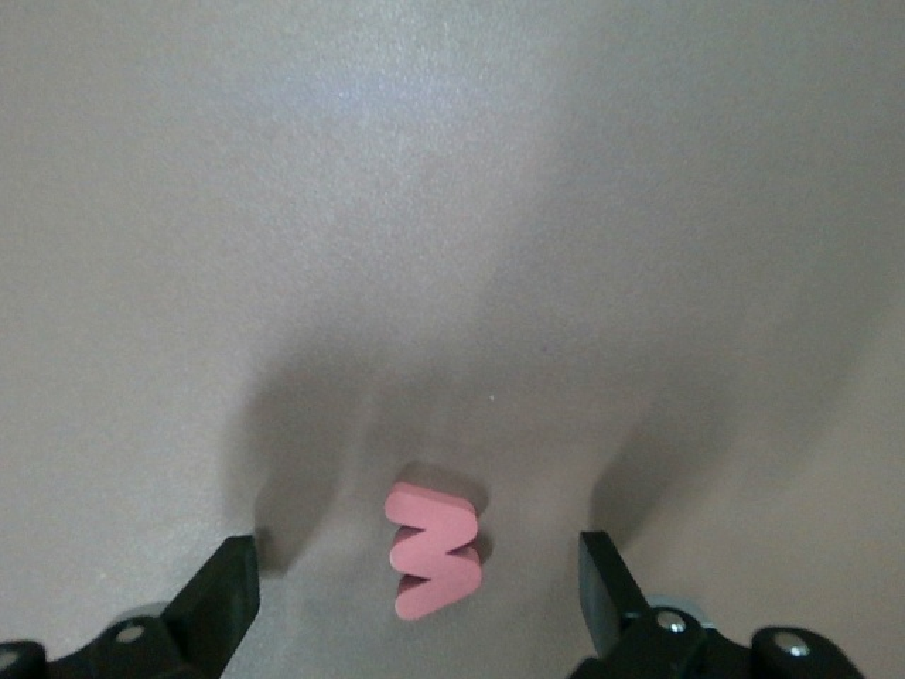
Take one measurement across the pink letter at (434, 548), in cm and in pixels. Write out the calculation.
Real size ≈ 3.3 cm
Opposite edges: (428, 489), (441, 607)
Apparent size = √((441 − 428)² + (607 − 489)²) = 119 px
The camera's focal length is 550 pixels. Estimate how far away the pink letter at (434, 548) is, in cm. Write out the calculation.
Distance = focal length × real size ÷ apparent size = 550 × 3.3 ÷ 119 = 15.3 cm
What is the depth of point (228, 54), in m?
0.139
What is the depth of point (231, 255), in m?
0.144
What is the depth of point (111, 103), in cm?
14.0
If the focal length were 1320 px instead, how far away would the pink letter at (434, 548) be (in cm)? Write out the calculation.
Distance = focal length × real size ÷ apparent size = 1320 × 3.3 ÷ 119 = 36.6 cm
